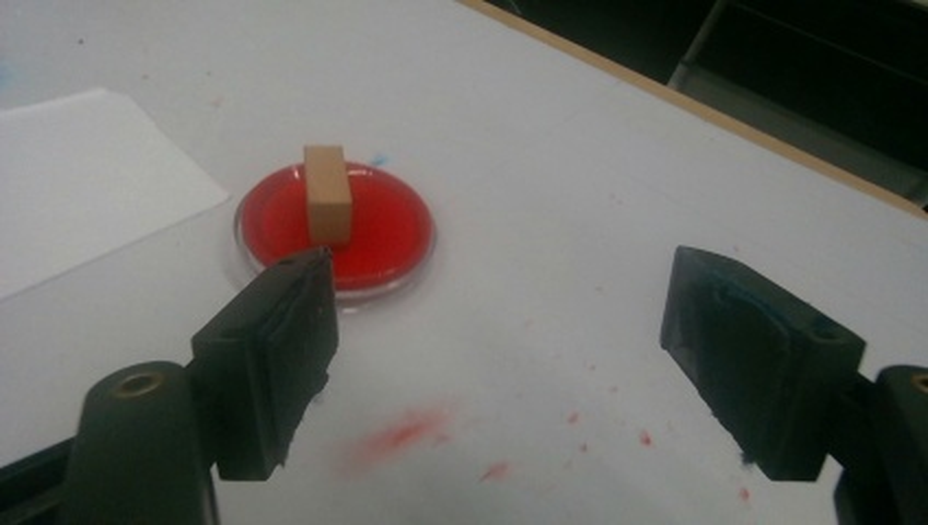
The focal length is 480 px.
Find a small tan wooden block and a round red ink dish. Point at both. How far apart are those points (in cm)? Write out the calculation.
Small tan wooden block: at (327, 193), depth ≈ 16.8 cm
Round red ink dish: at (384, 228), depth ≈ 19.9 cm
Offset across the image ≈ 1.8 cm
Depth offset = 19.9 − 16.8 = 3.1 cm
Total distance = √(offset across the image² + depth offset²) = √(1.8² + 3.1²) = 3.6 cm
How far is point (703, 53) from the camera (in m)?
1.502
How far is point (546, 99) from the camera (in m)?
0.355
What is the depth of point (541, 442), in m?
0.162
